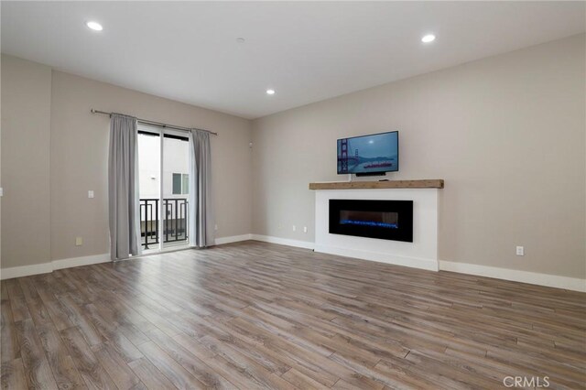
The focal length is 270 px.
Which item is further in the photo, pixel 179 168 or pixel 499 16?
pixel 179 168

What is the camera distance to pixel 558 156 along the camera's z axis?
3291 millimetres

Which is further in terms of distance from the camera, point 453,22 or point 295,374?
point 453,22

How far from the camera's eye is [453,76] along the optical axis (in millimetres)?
4012

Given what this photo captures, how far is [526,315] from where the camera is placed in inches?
98.9

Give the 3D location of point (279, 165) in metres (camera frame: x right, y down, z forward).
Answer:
(-0.31, -0.69, 6.33)

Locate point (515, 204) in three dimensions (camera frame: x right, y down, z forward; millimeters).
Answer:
(2896, 125, 3543)

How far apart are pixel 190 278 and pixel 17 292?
185 centimetres

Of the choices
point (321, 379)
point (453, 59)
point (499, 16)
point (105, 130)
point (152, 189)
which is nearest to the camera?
point (321, 379)

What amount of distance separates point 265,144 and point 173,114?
211cm

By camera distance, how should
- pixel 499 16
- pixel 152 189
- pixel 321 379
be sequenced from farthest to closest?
pixel 152 189 → pixel 499 16 → pixel 321 379

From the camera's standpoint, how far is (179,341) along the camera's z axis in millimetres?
2074

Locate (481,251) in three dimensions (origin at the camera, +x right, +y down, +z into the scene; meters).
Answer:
(2.62, 0.78, 3.78)

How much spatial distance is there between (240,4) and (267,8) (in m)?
0.27

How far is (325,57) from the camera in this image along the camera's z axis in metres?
3.74

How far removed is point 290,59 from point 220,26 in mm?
1100

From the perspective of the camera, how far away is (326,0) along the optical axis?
2.63m

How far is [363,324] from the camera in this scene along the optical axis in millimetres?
2334

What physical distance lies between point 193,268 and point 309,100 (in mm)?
3839

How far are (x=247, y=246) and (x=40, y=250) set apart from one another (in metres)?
3.34

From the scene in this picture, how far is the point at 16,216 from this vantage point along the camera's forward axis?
12.2 ft

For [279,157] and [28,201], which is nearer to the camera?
[28,201]

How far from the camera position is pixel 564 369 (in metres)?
1.74
